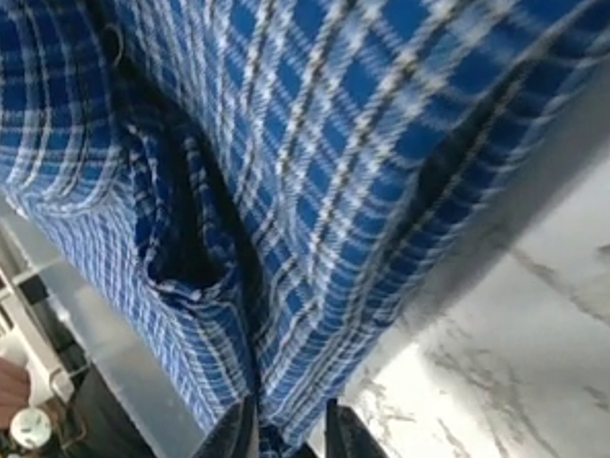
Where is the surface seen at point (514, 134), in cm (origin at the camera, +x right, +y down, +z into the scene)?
(2.1, -0.9, 8.3)

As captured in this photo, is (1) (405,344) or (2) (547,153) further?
(1) (405,344)

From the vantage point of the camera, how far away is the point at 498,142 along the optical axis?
0.09 metres

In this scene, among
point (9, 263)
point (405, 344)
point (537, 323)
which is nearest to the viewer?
point (537, 323)

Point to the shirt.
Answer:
(161, 27)

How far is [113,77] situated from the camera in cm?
13.8

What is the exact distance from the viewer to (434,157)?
0.09 m

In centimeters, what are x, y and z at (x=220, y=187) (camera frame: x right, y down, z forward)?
(-1.4, -0.7, 13.5)

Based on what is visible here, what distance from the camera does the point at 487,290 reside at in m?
0.12

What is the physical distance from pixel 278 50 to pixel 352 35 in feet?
0.04

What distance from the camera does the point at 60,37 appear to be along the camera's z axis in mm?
129

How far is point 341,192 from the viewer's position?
85 millimetres

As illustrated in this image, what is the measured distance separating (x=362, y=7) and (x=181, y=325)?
88 millimetres

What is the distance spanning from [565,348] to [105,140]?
0.08m

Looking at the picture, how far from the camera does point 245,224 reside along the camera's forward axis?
131 millimetres

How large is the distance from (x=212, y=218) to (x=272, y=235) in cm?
1.5

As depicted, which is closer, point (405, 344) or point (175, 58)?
point (175, 58)

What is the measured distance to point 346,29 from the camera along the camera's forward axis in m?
0.07
